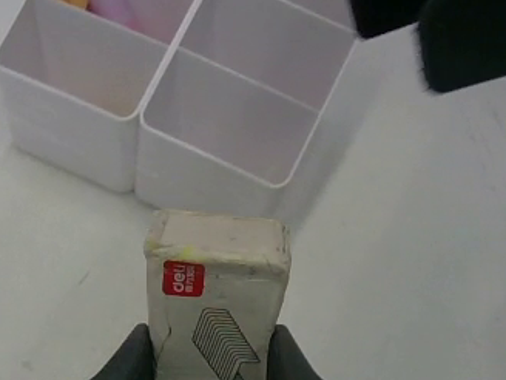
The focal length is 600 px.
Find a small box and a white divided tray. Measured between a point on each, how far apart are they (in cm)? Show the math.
Small box: pixel (218, 269), depth: about 12.3 cm
White divided tray: pixel (196, 110), depth: about 38.1 cm
Offset in the image plane: about 10.4 cm
Depth offset = 38.1 - 12.3 = 25.8 cm
Distance = sqrt(offset in the image plane^2 + depth offset^2) = sqrt(10.4^2 + 25.8^2) = 27.8 cm
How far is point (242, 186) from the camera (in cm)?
34.7
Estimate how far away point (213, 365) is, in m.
0.134
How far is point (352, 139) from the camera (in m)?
0.471
